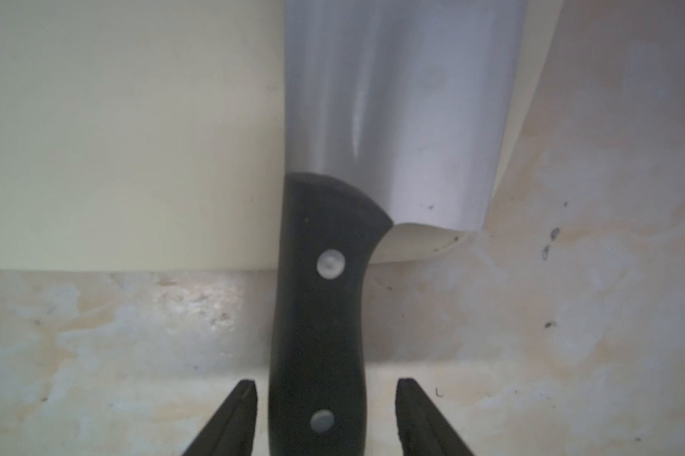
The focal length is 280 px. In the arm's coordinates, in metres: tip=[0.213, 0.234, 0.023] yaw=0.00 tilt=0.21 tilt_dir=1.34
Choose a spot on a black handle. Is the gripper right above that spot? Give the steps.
Black handle: at (318, 328)
Spot straight below the gripper: (328, 375)
Offset right in the image ~ -0.003 m
Offset up in the image ~ 0.027 m
Image right, in the arm's axes = (cos(yaw), sin(yaw)) = (cos(0.00), sin(0.00)) = (1.000, 0.000)
Image up, in the arm's axes = (-sin(yaw), cos(yaw)) = (0.000, 1.000)
Move = offset right * image right + offset up * image up = -0.003 * (1.000, 0.000) + 0.027 * (0.000, 1.000) = (-0.003, 0.027) m
Target = tip + move = (0.213, 0.234) + (-0.003, 0.027) = (0.210, 0.261) m
Distance to move = sqrt((-0.003)**2 + 0.027**2) = 0.027 m
Lined up (within 0.02 m)? 0.027 >= 0.02, so no
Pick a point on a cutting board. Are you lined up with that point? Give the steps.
Cutting board: at (107, 115)
Spot straight below the gripper: (328, 375)
Offset right in the image ~ -0.060 m
Offset up in the image ~ 0.079 m
Image right, in the arm's axes = (cos(yaw), sin(yaw)) = (cos(0.00), sin(0.00)) = (1.000, 0.000)
Image up, in the arm's axes = (-sin(yaw), cos(yaw)) = (0.000, 1.000)
Move = offset right * image right + offset up * image up = -0.060 * (1.000, 0.000) + 0.079 * (0.000, 1.000) = (-0.060, 0.079) m
Target = tip + move = (0.213, 0.234) + (-0.060, 0.079) = (0.153, 0.313) m
Distance to move = sqrt((-0.060)**2 + 0.079**2) = 0.099 m
Lined up (within 0.02 m)? 0.099 >= 0.02, so no
